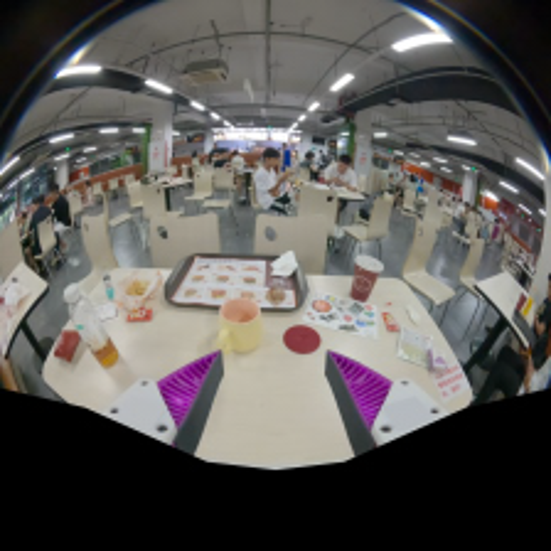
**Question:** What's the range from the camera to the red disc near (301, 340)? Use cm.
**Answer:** 49.7 centimetres

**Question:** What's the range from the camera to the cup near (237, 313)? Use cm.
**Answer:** 48.5 centimetres

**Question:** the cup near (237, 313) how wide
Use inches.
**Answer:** 3.4 inches

